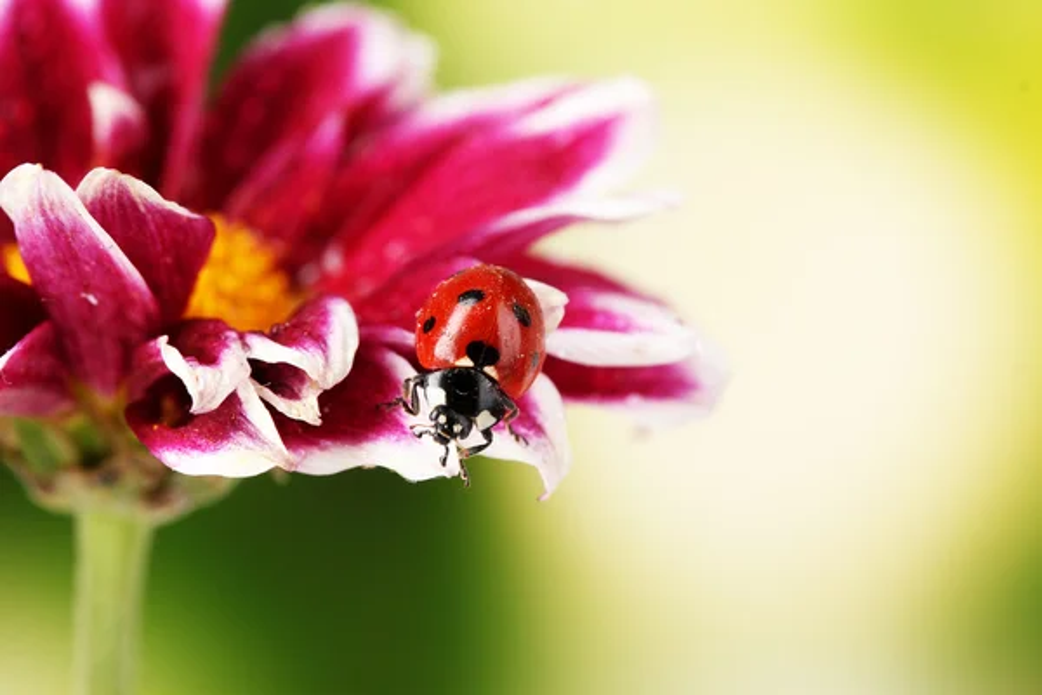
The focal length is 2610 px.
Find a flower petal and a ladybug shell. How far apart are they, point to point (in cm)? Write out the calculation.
Flower petal: pixel (502, 178), depth ≈ 11.8 cm
Ladybug shell: pixel (483, 327), depth ≈ 10.1 cm
Difference across the image ≈ 0.7 cm
Depth difference = 11.8 − 10.1 = 1.7 cm
Straight-line distance = √(difference across the image² + depth difference²) = √(0.7² + 1.7²) = 1.8 cm
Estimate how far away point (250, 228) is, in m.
0.127
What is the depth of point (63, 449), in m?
0.109
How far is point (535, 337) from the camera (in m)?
0.101
